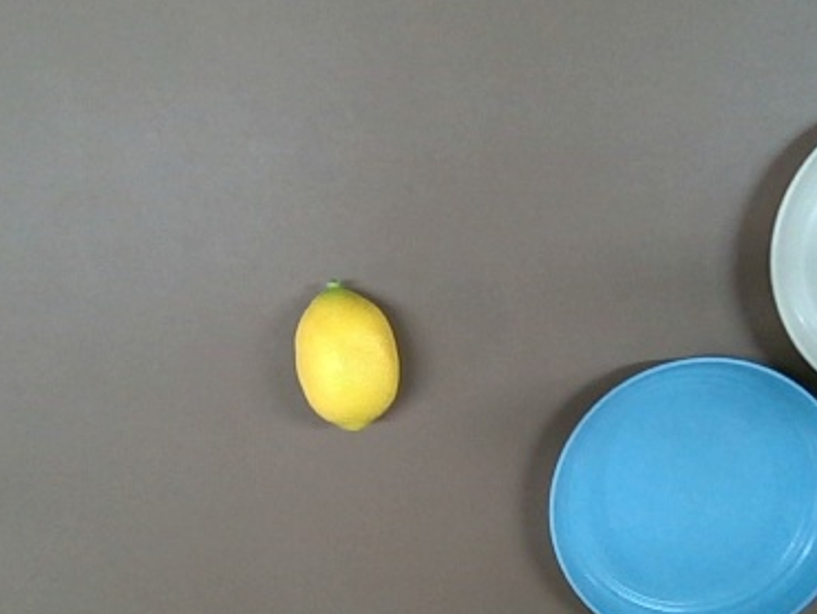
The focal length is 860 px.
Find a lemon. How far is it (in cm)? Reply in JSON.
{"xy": [347, 354], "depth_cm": 51.0}
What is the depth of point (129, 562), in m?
0.60
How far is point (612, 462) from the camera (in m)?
0.57
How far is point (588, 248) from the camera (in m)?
0.56
